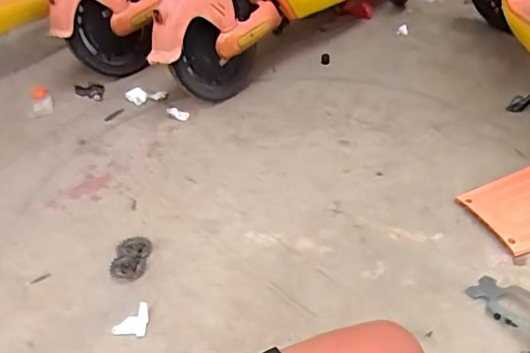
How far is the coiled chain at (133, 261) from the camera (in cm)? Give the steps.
Edge pixels: (138, 236), (123, 280)
Physical size ≈ 11.7 cm
Size in pixels = √((138 - 123)² + (280 - 236)²) = 46 px
Focal length ≈ 490 px
Depth = focal length × physical size / size in pixels = 490 × 11.7 / 46 = 124.6 cm
